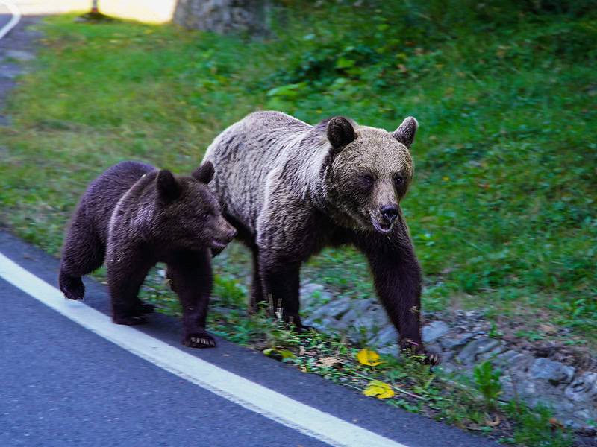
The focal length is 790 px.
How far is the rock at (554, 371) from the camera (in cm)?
514.8
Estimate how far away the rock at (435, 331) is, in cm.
595.7
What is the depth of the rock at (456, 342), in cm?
576.6
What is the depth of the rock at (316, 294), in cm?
695.3
